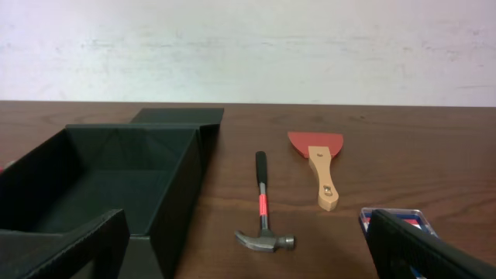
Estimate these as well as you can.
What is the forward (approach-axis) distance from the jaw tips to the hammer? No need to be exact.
Around 0.13 m.

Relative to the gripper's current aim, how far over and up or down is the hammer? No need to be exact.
0.02 m to the right and 0.15 m down.

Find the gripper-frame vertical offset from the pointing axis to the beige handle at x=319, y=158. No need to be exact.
0.12 m down.

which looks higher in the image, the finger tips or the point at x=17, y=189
The point at x=17, y=189.

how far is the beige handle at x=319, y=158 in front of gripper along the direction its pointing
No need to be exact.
Around 0.27 m.

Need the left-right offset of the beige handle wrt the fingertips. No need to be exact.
0.11 m to the right.

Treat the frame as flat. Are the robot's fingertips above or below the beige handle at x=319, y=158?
Below.

